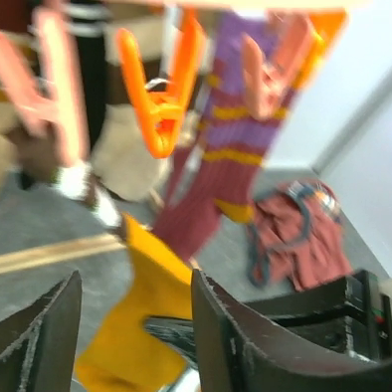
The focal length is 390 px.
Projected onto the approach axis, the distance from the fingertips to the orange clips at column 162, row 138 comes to 6.6 cm.
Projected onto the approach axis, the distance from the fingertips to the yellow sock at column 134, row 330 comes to 3.6 cm.
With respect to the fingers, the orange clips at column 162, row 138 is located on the right.
